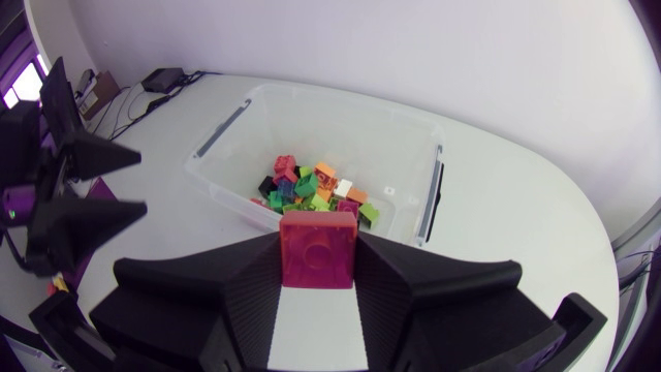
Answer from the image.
farther target (pixel column 441, row 63, pixel column 420, row 92) = Pixel column 420, row 92
the pink-red brick at column 317, row 251 camera range = 9.0 centimeters
pixel column 389, row 159 observed depth = 32.4 centimeters
pixel column 190, row 221 vs pixel column 353, row 210 nearer camera = Pixel column 353, row 210
distance from camera to pixel column 412, row 240 = 19.9 centimeters
estimated depth of pixel column 517, row 174 = 39.7 centimeters
